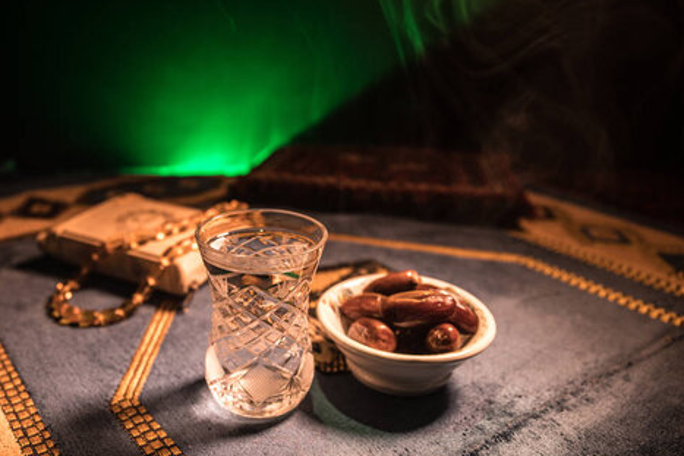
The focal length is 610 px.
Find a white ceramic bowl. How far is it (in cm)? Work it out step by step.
Pixel: (396, 362)
Edge pixels: (324, 330), (484, 349)
Span in the image = sqrt((484 - 324)^2 + (349 - 330)^2) = 161 px
Real span: about 7.7 cm
Distance from the camera = focal length * real span / span in the image = 610 * 7.7 / 161 = 29.2 cm
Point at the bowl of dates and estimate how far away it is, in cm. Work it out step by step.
Pixel: (404, 329)
Edge pixels: (318, 318), (492, 339)
Span in the image = sqrt((492 - 318)^2 + (339 - 318)^2) = 175 px
Real span: about 8.4 cm
Distance from the camera = focal length * real span / span in the image = 610 * 8.4 / 175 = 29.3 cm
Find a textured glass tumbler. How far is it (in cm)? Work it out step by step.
Pixel: (259, 308)
Edge pixels: (258, 417), (261, 210)
Span in the image = sqrt((261 - 258)^2 + (417 - 210)^2) = 207 px
Real span: about 10.1 cm
Distance from the camera = focal length * real span / span in the image = 610 * 10.1 / 207 = 29.8 cm
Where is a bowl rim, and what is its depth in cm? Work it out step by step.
Pixel: (399, 357)
Edge pixels: (317, 313), (495, 333)
Span in the image = sqrt((495 - 317)^2 + (333 - 313)^2) = 179 px
Real span: about 8.6 cm
Distance from the camera = focal length * real span / span in the image = 610 * 8.6 / 179 = 29.3 cm
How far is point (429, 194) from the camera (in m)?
0.559
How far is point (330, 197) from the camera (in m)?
0.577
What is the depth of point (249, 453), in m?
0.284
